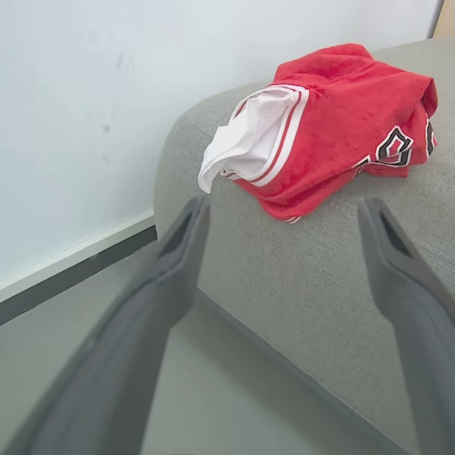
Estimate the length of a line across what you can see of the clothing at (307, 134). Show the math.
Physical size ≈ 24.0 cm
Edge pixels: (198, 179), (433, 84)
Apparent size = √((433 - 198)² + (179 - 84)²) = 253 px
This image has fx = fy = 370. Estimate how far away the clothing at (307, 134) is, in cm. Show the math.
Depth = focal length · physical size / apparent size = 370 · 24.0 / 253 = 35.1 cm
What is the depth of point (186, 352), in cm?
53.3
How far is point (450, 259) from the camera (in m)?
0.317
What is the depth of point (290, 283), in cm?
38.6
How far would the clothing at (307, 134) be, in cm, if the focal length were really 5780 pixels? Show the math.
Depth = focal length · physical size / apparent size = 5780 · 24.0 / 253 = 548.3 cm
